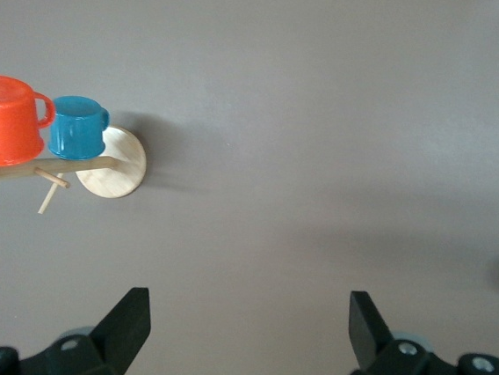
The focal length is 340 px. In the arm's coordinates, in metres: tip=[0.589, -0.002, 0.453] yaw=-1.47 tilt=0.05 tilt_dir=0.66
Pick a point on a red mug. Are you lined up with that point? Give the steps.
Red mug: pixel (11, 131)
Where the gripper would land: (272, 203)
Error right in the picture ≈ -0.258 m
Error up in the picture ≈ 0.109 m
Picture right, in the arm's axes = (cos(yaw), sin(yaw)) = (cos(-1.47), sin(-1.47)) = (0.101, -0.995)
Picture up, in the arm's axes = (-sin(yaw), cos(yaw)) = (0.995, 0.101)
Move = error right × picture right + error up × picture up = -0.258 × (0.101, -0.995) + 0.109 × (0.995, 0.101) = (0.082, 0.268) m
New position = tip + move = (0.589, -0.002) + (0.082, 0.268) = (0.671, 0.266) m
Length of the move = √(0.082² + 0.268²) = 0.280 m
Lined up (within 0.02 m)? 0.280 ≥ 0.02, so no
